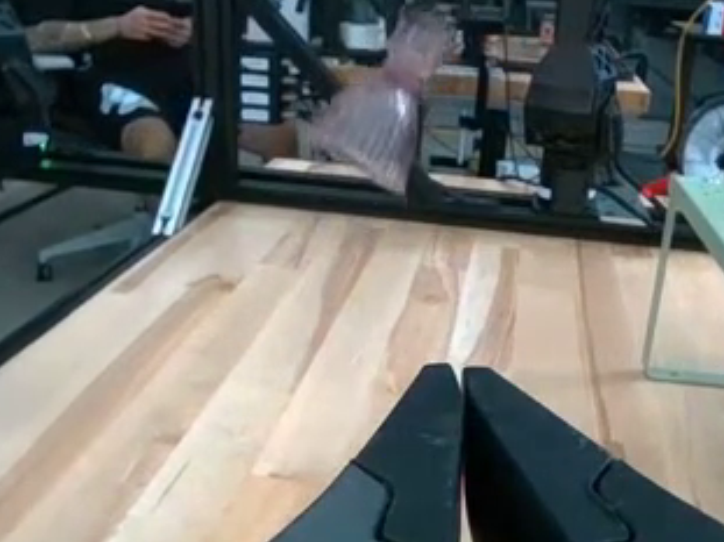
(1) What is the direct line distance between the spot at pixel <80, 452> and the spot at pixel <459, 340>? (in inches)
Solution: 10.0in.
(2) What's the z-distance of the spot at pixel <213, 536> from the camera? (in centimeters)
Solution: 34.9cm.
